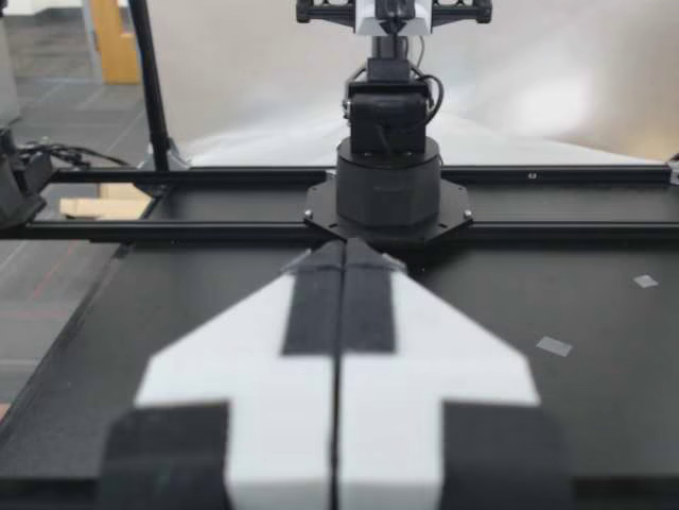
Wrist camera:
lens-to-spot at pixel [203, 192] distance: 37.2 inches
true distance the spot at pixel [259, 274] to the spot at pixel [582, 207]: 17.0 inches
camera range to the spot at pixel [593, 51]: 36.8 inches
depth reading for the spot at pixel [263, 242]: 32.2 inches
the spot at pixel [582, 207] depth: 34.4 inches
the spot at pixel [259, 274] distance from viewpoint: 29.6 inches
